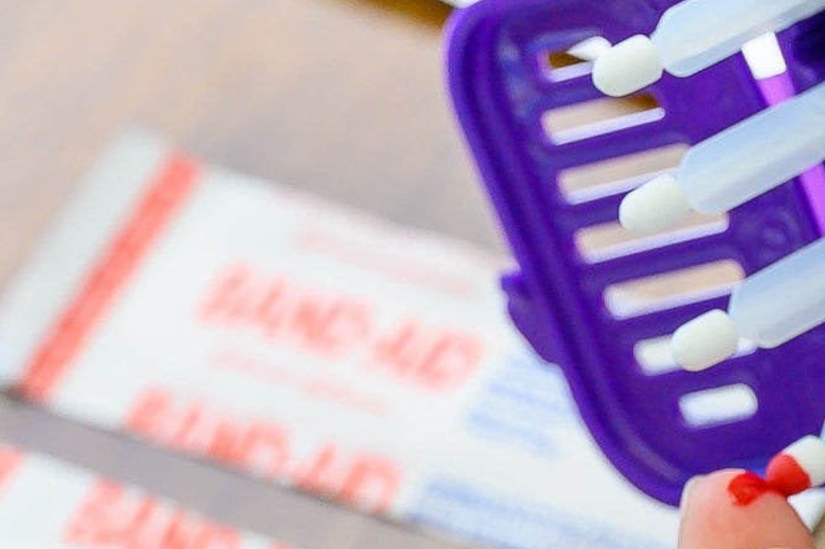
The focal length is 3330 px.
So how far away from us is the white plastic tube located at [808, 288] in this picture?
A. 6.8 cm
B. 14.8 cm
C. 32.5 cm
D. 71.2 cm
C.
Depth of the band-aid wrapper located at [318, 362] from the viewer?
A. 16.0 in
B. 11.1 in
A.
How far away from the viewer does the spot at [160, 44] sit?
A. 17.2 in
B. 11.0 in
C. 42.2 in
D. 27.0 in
A.
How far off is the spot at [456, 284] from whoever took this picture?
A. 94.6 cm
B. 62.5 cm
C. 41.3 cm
C.
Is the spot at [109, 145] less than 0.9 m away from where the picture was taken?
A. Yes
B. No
A.
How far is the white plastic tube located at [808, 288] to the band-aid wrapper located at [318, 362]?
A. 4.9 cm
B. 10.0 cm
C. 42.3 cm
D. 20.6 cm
B.
